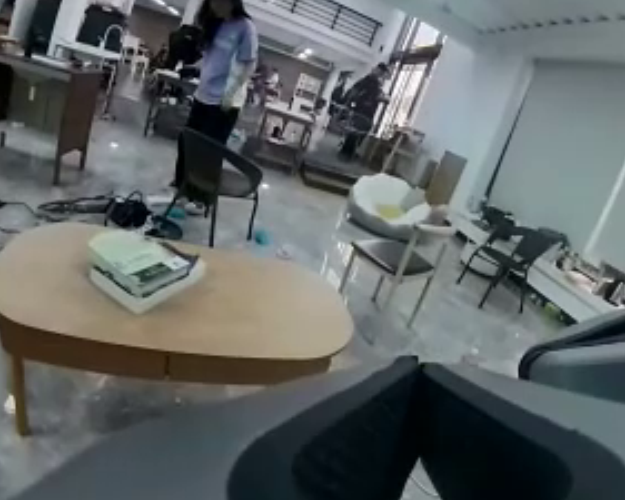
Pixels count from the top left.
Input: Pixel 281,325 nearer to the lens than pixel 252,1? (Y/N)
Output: Y
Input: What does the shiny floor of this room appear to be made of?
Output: It appears to be made of polished grey stone or tile.
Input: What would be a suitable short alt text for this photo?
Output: Tilted view of a cluttered indoor workspace
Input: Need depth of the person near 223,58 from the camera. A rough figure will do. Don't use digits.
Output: two hundred seven centimetres
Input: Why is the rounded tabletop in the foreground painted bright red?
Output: The rounded tabletop isn't red; it is a light wood colour.
